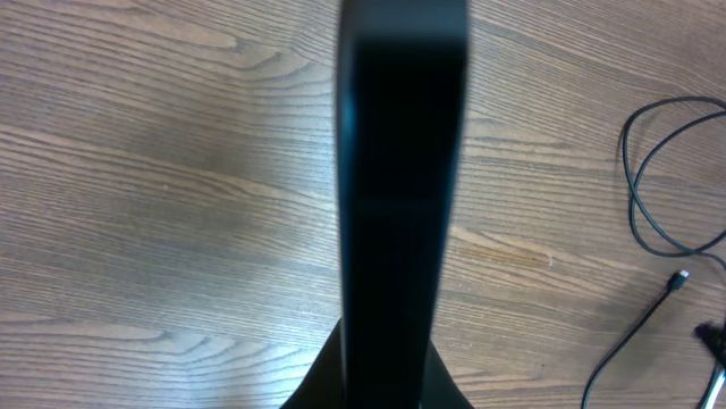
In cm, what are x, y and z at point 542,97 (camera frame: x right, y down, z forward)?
(19.5, -11.8, 40.0)

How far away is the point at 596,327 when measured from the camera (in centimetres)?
46.5

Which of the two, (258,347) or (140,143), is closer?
(140,143)

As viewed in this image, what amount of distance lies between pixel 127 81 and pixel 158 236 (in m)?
0.139

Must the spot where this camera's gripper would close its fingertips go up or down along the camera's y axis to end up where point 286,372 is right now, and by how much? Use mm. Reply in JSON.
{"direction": "down", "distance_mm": 142}

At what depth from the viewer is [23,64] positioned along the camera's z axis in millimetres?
298

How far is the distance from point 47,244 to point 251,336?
0.199 m

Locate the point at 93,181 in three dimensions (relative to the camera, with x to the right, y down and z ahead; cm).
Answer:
(-23.8, -2.1, 32.2)

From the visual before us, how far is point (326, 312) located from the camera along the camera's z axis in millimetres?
386

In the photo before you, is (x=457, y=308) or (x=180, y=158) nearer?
(x=180, y=158)

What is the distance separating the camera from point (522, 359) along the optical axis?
0.449 metres

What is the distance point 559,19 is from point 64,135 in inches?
19.36

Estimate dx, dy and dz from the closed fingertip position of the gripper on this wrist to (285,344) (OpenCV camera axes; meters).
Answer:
(-0.081, 0.111, 0.287)

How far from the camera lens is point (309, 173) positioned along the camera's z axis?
0.360 meters

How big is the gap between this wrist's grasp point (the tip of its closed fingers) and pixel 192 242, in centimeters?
29.9

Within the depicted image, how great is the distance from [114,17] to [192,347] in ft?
1.002

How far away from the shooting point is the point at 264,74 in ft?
1.108

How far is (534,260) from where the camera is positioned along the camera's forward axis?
16.94 inches

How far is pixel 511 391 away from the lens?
1.486ft

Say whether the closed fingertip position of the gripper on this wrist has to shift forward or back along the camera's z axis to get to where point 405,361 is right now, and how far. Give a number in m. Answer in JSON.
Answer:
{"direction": "back", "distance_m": 0.035}

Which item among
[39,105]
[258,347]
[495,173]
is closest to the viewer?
[39,105]

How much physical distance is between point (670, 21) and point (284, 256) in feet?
1.662

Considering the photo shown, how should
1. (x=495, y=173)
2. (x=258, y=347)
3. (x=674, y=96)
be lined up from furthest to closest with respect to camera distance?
(x=674, y=96) → (x=495, y=173) → (x=258, y=347)

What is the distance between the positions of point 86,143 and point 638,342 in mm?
669

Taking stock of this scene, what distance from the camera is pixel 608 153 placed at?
1.406 ft

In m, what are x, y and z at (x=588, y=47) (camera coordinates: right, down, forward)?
(0.247, -0.174, 0.402)
